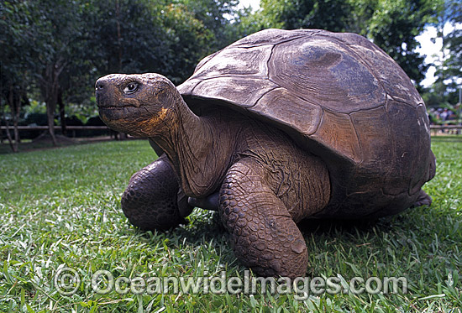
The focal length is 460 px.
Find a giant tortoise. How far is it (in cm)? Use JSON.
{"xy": [275, 140], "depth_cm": 144.0}
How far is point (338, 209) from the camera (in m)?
1.566
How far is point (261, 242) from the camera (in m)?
1.255
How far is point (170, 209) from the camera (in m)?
1.672
